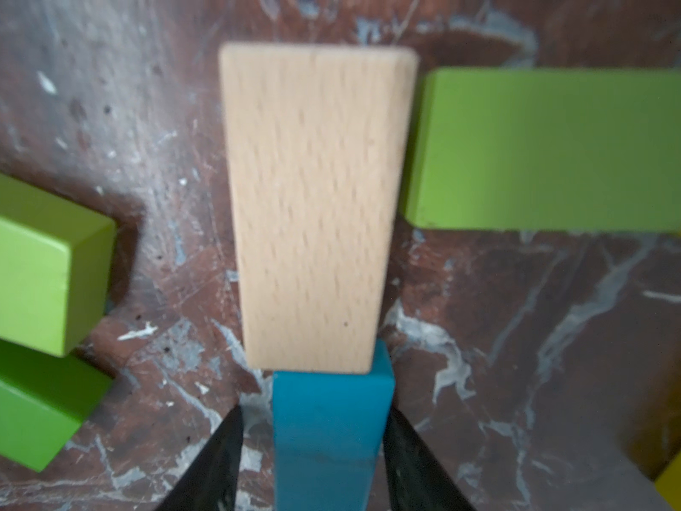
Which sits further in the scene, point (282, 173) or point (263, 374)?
point (263, 374)

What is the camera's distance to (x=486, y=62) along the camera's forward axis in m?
0.057

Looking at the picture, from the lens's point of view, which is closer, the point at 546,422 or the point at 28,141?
the point at 28,141

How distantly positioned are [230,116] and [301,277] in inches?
1.15

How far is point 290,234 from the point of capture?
0.052 meters

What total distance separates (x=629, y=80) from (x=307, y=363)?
0.236 feet

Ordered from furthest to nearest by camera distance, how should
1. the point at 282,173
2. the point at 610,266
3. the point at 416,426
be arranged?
the point at 416,426 > the point at 610,266 > the point at 282,173

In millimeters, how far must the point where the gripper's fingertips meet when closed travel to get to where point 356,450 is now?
20

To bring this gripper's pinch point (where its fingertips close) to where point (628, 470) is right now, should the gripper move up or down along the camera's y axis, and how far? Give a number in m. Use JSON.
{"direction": "down", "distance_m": 0.022}

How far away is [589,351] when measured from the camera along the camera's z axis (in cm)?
8.9

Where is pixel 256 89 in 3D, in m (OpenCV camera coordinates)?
(-0.013, -0.023, 0.042)

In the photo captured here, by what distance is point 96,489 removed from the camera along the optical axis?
0.106 metres

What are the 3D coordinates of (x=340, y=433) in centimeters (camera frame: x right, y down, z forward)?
(-0.1, 4.4, 7.7)

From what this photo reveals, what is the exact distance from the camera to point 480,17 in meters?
0.054

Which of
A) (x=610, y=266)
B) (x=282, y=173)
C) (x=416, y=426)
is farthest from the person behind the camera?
(x=416, y=426)

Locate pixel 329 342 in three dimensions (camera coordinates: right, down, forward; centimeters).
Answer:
(-0.3, 1.8, 6.3)

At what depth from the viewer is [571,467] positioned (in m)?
0.113

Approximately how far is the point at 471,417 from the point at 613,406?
4.3cm

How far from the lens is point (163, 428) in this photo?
9.3cm

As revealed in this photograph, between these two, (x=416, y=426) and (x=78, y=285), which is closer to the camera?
(x=78, y=285)

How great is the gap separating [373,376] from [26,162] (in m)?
0.090

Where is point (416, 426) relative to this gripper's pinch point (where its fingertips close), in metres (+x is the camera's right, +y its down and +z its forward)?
(0.034, 0.002, 0.005)

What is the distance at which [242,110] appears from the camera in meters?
0.043

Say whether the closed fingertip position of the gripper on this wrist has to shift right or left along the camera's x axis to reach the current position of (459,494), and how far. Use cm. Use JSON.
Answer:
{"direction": "right", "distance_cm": 3.5}

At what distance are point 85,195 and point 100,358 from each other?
0.048 m

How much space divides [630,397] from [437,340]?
0.218 feet

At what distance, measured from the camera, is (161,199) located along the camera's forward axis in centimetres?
6.2
